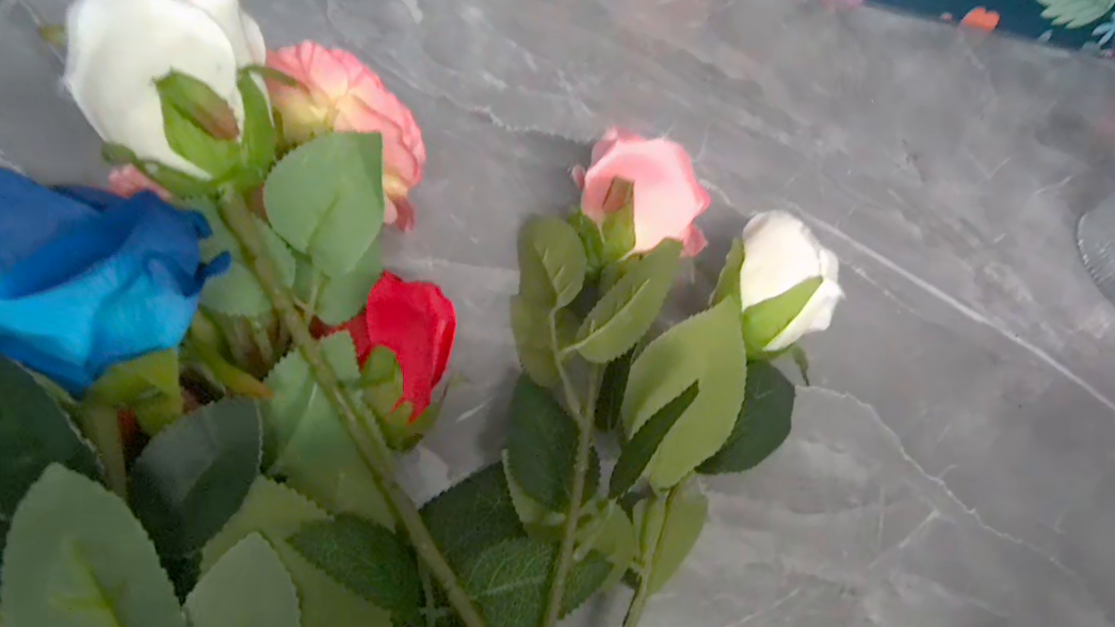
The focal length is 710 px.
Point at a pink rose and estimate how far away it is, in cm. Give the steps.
Location: (651, 162)
Edge pixels: (634, 246), (648, 139)
Size in pixels = √((648 - 634)² + (246 - 139)²) = 108 px
Real size ≈ 4.5 cm
Distance = focal length × real size / size in pixels = 710 × 4.5 / 108 = 29.6 cm
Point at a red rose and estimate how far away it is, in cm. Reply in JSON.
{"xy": [409, 318], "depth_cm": 22.7}
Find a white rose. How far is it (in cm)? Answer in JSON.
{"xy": [154, 25], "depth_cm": 19.2}
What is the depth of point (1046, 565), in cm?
32.0
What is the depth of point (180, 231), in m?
0.175
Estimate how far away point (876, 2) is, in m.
0.532
